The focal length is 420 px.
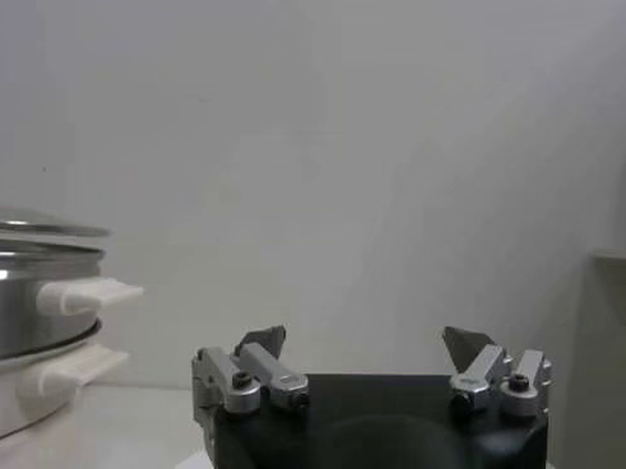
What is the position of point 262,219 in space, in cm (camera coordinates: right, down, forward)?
(-8.1, -2.4, 68.9)

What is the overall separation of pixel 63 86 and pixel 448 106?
61.9cm

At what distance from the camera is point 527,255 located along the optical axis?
27.89 inches

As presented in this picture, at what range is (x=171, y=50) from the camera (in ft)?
2.241

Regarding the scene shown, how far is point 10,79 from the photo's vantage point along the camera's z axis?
26.55 inches

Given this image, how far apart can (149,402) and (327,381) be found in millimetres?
545

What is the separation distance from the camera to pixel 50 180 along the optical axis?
677 millimetres

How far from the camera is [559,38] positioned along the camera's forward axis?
0.708 metres

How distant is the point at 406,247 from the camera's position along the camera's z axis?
69.9 centimetres

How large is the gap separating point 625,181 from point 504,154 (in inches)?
9.52

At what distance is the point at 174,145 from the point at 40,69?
0.230 metres

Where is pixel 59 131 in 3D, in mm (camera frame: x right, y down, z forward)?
(-391, -159, 677)

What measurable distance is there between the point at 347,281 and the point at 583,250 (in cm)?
43.3

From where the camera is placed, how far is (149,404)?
607mm

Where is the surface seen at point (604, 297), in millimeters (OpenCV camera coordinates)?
(533, 115, 716)

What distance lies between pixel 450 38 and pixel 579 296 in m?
0.511

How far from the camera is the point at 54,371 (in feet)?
1.050

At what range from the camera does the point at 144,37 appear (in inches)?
26.83
